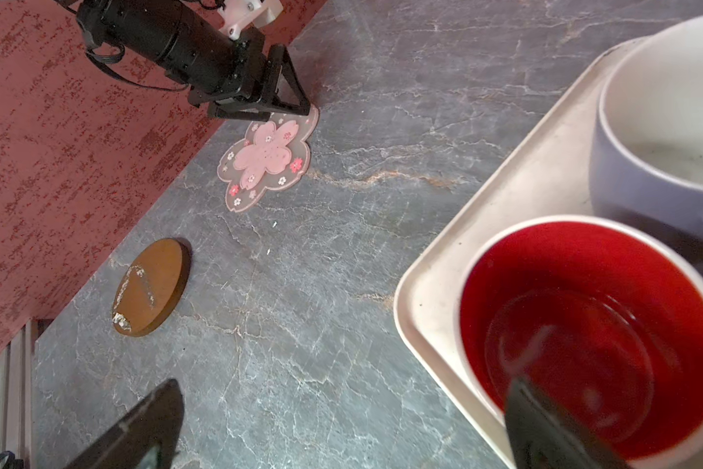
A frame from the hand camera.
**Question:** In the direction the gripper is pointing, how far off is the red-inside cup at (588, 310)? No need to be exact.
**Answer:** 7 cm

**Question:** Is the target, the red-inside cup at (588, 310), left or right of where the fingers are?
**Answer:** right

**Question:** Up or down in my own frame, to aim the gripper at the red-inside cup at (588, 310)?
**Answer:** down

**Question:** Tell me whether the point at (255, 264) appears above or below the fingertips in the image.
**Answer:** above

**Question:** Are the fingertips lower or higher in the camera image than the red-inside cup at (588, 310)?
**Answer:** lower

